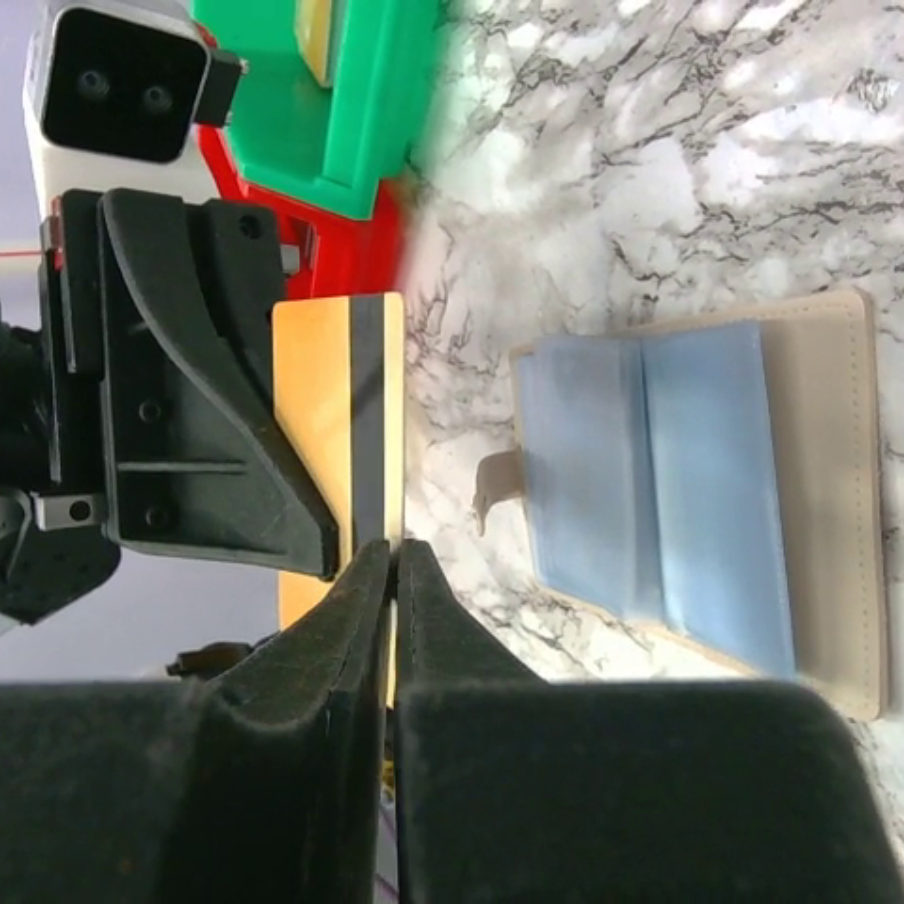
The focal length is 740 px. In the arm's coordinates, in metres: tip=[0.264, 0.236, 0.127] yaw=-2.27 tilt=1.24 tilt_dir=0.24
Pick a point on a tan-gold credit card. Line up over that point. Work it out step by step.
Tan-gold credit card: at (338, 347)
Spot straight below the gripper: (761, 487)
Error right in the picture ~ -0.027 m
Error up in the picture ~ 0.039 m
Picture right, in the arm's axes = (cos(yaw), sin(yaw)) = (cos(-2.27), sin(-2.27)) = (-0.644, -0.765)
Picture up, in the arm's axes = (-sin(yaw), cos(yaw)) = (0.765, -0.644)
Move = error right * picture right + error up * picture up = -0.027 * (-0.644, -0.765) + 0.039 * (0.765, -0.644) = (0.047, -0.004) m
Target = tip + move = (0.264, 0.236) + (0.047, -0.004) = (0.311, 0.232) m
Distance to move = sqrt(0.047**2 + (-0.004)**2) = 0.047 m
Lined up already (within 0.02 m)? 0.047 >= 0.02, so no
